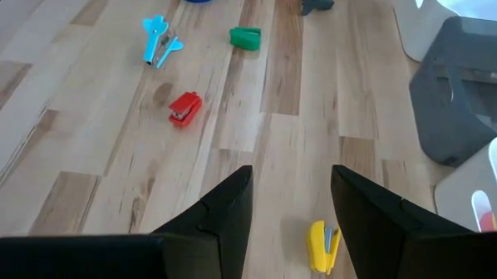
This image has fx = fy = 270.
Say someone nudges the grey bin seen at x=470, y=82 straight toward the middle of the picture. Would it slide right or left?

left

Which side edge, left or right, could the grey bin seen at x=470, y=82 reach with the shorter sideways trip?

right

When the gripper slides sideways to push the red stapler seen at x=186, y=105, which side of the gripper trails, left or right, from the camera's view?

right

